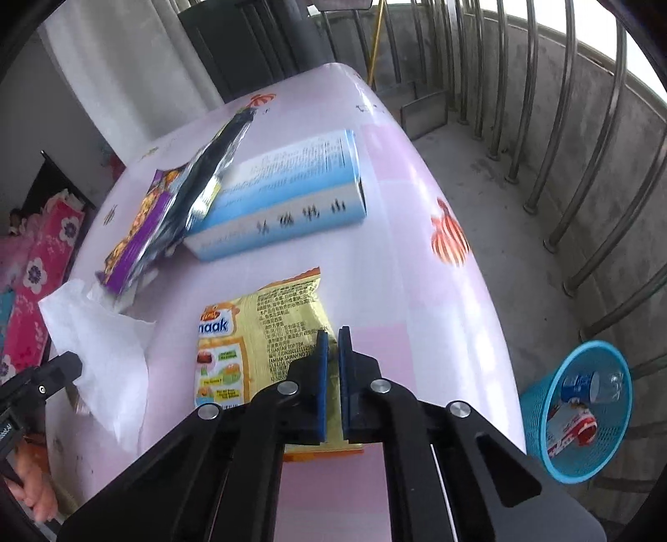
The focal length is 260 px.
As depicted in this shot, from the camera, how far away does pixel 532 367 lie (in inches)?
17.25

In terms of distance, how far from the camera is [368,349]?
0.132 metres

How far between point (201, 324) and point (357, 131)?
0.742 ft

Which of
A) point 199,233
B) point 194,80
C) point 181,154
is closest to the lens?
point 199,233

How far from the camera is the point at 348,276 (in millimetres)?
156

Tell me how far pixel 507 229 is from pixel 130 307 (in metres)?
0.863

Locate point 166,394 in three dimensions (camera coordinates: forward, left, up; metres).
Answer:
(0.148, 0.124, -0.091)

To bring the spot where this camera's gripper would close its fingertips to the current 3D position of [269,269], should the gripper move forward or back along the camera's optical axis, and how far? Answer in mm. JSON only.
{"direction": "forward", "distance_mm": 47}

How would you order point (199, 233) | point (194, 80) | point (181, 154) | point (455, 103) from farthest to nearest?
point (455, 103), point (194, 80), point (181, 154), point (199, 233)

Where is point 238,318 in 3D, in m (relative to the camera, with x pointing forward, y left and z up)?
(0.139, 0.053, -0.026)

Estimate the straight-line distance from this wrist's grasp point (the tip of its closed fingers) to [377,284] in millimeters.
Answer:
44

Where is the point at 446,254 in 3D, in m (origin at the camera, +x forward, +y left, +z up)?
(0.145, -0.069, 0.011)

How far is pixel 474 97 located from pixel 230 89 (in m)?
0.947

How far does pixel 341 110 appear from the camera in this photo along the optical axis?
0.272 meters

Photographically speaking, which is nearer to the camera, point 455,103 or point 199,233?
point 199,233

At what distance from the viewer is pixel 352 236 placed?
0.559ft

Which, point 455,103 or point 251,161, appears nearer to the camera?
point 251,161

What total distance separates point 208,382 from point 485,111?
1173mm

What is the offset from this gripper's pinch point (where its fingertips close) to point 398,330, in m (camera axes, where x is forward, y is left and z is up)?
(0.003, -0.035, 0.005)

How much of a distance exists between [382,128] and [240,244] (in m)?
0.179

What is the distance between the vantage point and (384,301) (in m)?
0.143

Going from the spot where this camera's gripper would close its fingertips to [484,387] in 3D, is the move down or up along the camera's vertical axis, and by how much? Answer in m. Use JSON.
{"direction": "down", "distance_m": 0.021}

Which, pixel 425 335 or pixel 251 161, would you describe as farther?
pixel 251 161

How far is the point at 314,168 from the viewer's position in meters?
0.151

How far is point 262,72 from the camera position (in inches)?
22.27

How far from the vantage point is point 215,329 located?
0.142 m

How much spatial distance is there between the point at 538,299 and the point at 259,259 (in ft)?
2.238
